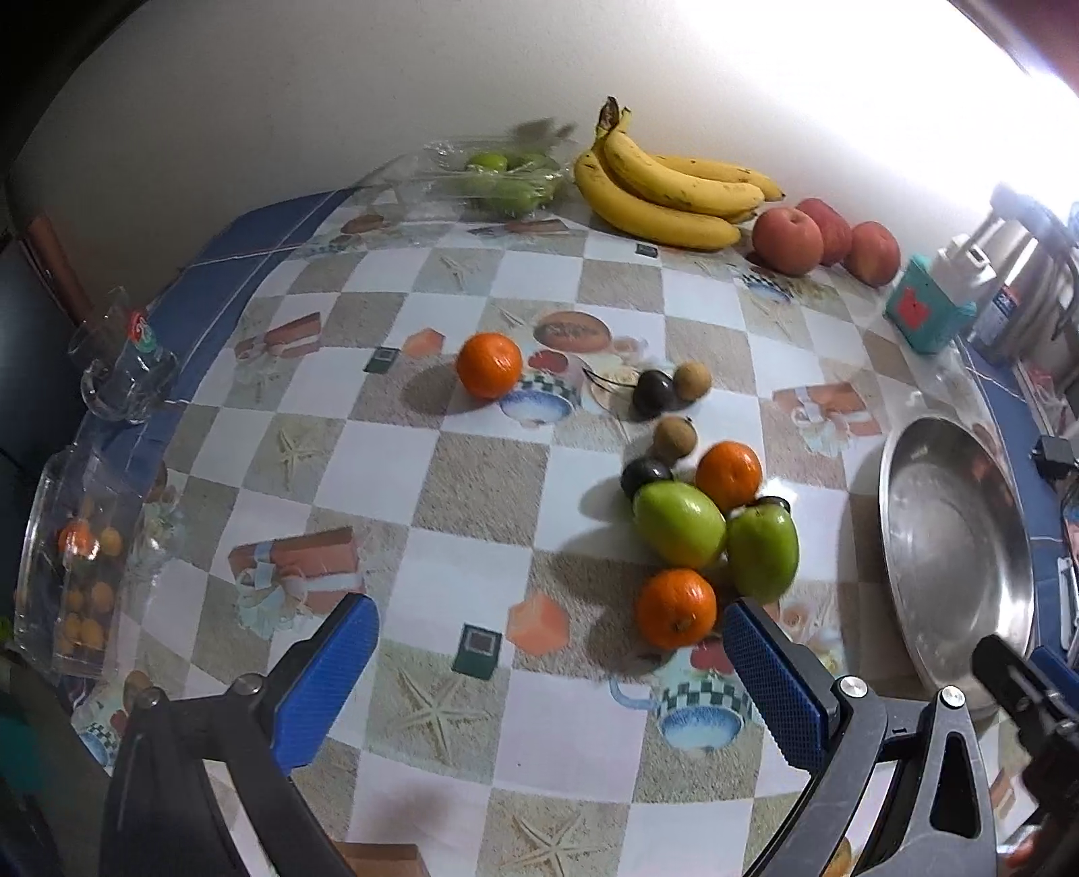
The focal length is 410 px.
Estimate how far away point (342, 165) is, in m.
0.404
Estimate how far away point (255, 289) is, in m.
0.326
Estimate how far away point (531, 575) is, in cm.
20.3
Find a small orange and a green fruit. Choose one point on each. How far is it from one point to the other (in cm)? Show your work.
Small orange: pixel (676, 604), depth ≈ 16.6 cm
Green fruit: pixel (676, 519), depth ≈ 17.7 cm
Offset in the image plane ≈ 3.6 cm
Depth offset = 17.7 - 16.6 = 1.1 cm
Total distance = √(offset in the image plane² + depth offset²) = √(3.6² + 1.1²) = 3.8 cm
